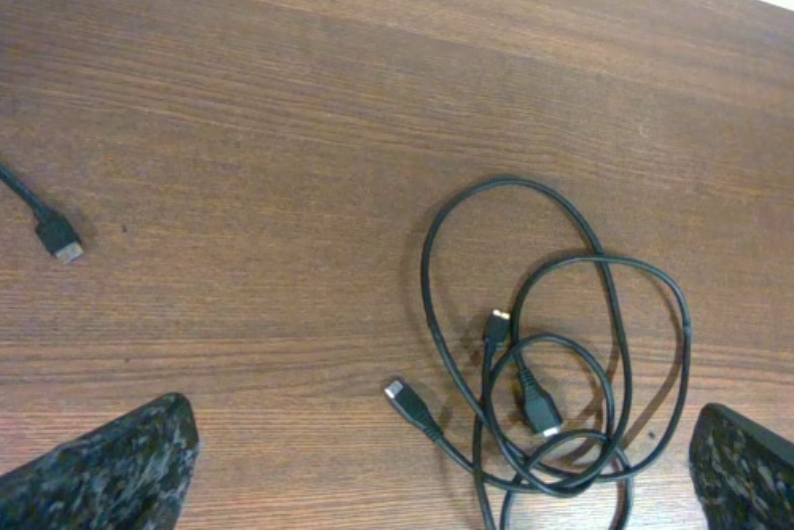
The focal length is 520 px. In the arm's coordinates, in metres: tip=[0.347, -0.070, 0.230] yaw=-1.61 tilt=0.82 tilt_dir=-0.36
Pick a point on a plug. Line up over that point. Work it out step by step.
Plug: pixel (540, 405)
Going straight down, the gripper lands at: (324, 415)
Offset right in the picture ≈ 0.140 m
Offset up in the picture ≈ 0.008 m
Picture right, in the arm's axes = (cos(yaw), sin(yaw)) = (cos(-1.61), sin(-1.61)) = (-0.039, -0.999)
Picture up, in the arm's axes = (-sin(yaw), cos(yaw)) = (0.999, -0.039)
Move = offset right × picture right + offset up × picture up = 0.140 × (-0.039, -0.999) + 0.008 × (0.999, -0.039) = (0.003, -0.140) m
Target = tip + move = (0.347, -0.070) + (0.003, -0.140) = (0.350, -0.210) m
Length of the move = √(0.003² + (-0.140)²) = 0.140 m
Lined up before the move (within 0.02 m)? 0.140 ≥ 0.02, so no
